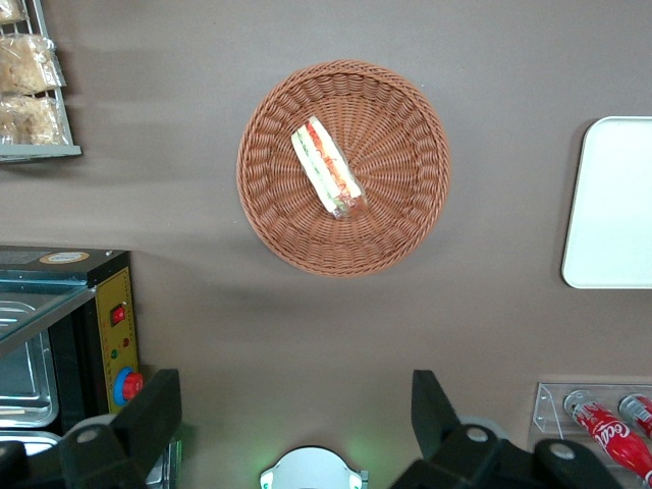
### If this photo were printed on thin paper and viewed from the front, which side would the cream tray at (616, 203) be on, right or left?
right

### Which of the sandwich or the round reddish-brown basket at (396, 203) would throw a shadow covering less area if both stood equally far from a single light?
the sandwich

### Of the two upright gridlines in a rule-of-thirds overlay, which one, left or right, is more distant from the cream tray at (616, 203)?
left

